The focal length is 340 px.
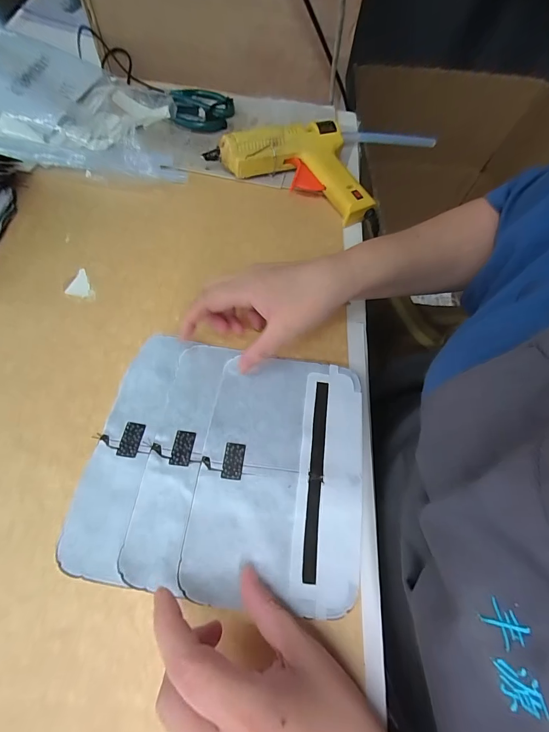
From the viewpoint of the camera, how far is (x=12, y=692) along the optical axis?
0.684ft

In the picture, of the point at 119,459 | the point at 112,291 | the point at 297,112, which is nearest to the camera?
the point at 119,459

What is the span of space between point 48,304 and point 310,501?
0.318 m

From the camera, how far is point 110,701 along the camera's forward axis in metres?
0.210

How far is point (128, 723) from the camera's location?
0.205 meters

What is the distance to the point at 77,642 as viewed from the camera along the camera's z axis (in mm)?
221

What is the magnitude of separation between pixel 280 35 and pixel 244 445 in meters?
0.664

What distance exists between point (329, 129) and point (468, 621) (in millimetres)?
512

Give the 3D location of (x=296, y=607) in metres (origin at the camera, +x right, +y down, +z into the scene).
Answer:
(0.015, 0.166, 0.231)

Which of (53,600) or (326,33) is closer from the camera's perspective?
(53,600)

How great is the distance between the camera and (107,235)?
1.254 ft

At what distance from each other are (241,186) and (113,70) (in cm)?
35.0

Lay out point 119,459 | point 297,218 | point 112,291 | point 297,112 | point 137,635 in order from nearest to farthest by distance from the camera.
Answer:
point 137,635 → point 119,459 → point 112,291 → point 297,218 → point 297,112

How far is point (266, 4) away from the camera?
1.615 ft

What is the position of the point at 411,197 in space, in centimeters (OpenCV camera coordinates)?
(47.8, -58.9, 117.4)

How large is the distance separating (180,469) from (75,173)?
0.387 metres

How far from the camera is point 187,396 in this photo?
29.9 centimetres

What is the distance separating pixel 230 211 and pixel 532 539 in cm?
43.0

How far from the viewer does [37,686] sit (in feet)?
0.690

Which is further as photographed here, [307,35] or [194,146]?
[307,35]

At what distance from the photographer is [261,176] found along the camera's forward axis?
0.438 metres

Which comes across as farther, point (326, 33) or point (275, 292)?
point (326, 33)

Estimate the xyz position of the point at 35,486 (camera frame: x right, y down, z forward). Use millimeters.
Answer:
(-186, 93, 261)
